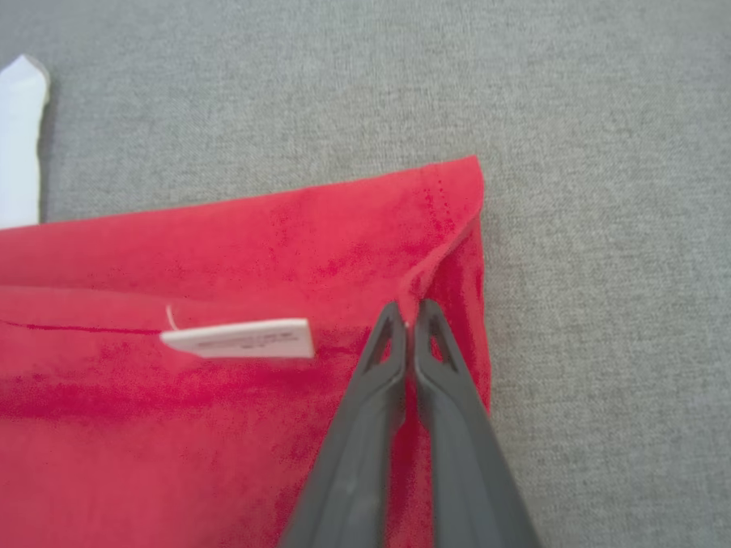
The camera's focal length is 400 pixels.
Input: Tell me whether the spot at pixel 125,387 is closer to the camera than the spot at pixel 293,134. Yes or no?
Output: Yes
Input: Give an estimate of the distance between the spot at pixel 125,387 and the spot at pixel 293,134. Roughly is fine. Tell me briefly.
Output: About 10 cm.
Input: Between the spot at pixel 96,347 and the spot at pixel 288,78, which is nearer the lens? Answer in a sentence.
Output: The spot at pixel 96,347 sits closer.
Input: Let me check the distance from the spot at pixel 35,290 to the spot at pixel 288,78. Roughly is fine. Answer in a sentence.
Output: I'd say 11 cm.
Input: Please tell me the depth of the spot at pixel 35,290 as seen from the camera. Roughly is fine. Tell me briefly.
Output: Maybe 13 cm.
Input: Report the depth value at the spot at pixel 240,222. Roughly is fine. Tell me briefly.
Output: Depth: 13 cm.
Input: How far from the camera would you say the spot at pixel 94,278 is? Roughly is fine. Tell me briefly.
Output: Approximately 14 cm.
Input: So how far is the spot at pixel 240,222 from the spot at pixel 96,347? Roughly is fine. Tell me briefly.
Output: 6 cm or so.
